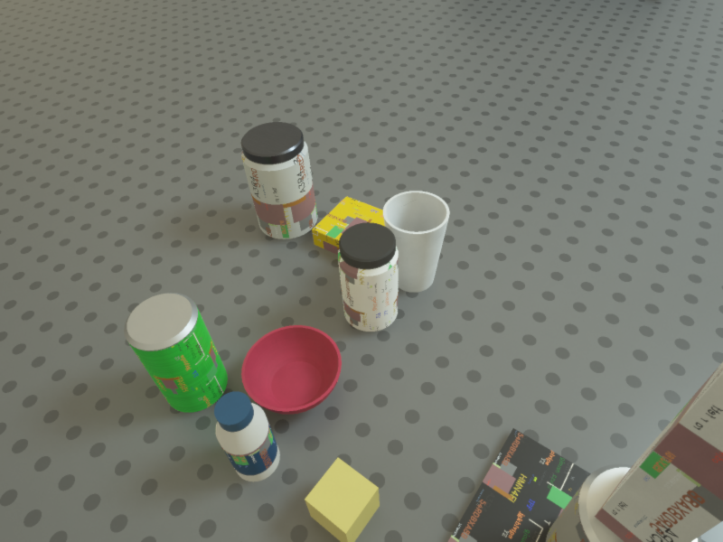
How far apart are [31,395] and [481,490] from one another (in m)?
0.481

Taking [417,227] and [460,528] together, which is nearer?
[460,528]

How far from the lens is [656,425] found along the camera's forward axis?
49.0 cm

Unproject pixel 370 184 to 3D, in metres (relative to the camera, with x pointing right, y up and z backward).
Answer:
(0.015, 0.133, -0.774)

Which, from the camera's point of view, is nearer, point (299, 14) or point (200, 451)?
point (200, 451)

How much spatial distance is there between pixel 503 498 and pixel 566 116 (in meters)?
0.684

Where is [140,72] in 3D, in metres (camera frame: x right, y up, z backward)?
(-0.477, 0.428, -1.081)

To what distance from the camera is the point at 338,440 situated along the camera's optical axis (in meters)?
0.495

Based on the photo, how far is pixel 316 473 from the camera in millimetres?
474

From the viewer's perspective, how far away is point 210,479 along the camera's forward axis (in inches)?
18.69

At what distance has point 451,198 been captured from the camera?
74.2cm

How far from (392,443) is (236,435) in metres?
0.157

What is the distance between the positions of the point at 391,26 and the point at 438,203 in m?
0.791

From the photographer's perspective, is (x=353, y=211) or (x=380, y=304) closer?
(x=380, y=304)

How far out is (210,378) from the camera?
50.0 cm

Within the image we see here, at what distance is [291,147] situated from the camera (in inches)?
23.75

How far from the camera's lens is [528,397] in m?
0.517
